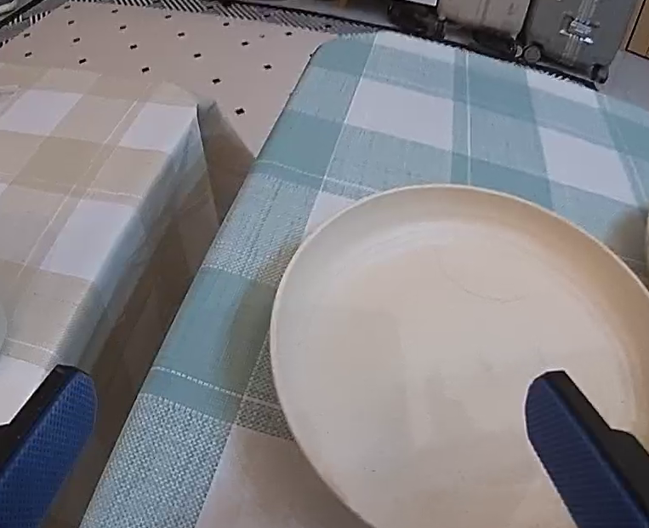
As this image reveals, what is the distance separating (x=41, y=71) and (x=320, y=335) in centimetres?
59.7

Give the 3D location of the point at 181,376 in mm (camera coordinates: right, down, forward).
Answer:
(-71, 57, 251)

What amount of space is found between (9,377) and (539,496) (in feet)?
1.176

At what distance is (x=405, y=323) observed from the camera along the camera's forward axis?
29.3 cm

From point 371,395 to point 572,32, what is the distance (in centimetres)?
213.1

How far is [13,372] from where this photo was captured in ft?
1.105

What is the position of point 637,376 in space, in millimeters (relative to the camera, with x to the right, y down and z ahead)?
(190, 72, 272)

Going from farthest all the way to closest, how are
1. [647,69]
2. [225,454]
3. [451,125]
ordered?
[647,69] → [451,125] → [225,454]

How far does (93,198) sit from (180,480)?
34.1 cm

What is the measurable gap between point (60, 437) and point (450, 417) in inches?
8.10

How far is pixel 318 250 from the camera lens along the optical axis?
11.33 inches

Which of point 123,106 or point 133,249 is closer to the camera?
point 133,249

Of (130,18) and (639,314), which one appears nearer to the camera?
(639,314)

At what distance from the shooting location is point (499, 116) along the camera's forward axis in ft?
1.540

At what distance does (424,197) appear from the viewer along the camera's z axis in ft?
1.076

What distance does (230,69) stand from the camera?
155.4 cm

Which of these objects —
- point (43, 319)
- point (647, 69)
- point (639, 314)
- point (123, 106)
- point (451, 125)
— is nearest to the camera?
point (639, 314)

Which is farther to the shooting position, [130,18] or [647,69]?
[647,69]

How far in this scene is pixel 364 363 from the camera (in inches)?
10.70

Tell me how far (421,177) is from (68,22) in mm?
1910

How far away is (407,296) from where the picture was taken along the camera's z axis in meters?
0.306

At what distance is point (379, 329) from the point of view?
0.288 m

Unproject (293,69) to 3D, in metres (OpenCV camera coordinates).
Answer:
(-0.100, -0.623, 1.592)
